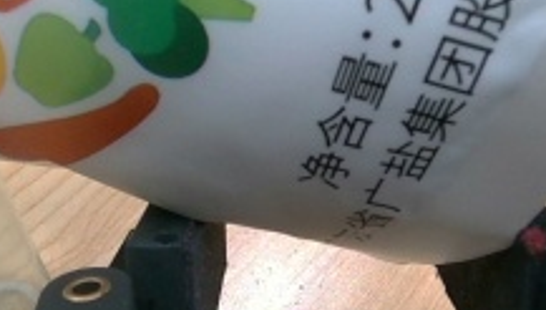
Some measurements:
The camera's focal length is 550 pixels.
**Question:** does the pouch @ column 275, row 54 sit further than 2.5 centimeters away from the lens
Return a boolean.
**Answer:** True

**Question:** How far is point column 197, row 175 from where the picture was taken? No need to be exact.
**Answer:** 7 centimeters

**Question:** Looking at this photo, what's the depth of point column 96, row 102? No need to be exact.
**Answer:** 6 centimeters

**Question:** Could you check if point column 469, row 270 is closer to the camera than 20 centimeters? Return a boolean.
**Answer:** True

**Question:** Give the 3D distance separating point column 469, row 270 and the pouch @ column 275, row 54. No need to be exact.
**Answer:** 5 centimeters

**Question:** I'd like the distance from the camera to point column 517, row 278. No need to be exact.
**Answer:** 8 centimeters

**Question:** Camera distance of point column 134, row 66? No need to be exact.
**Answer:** 6 centimeters

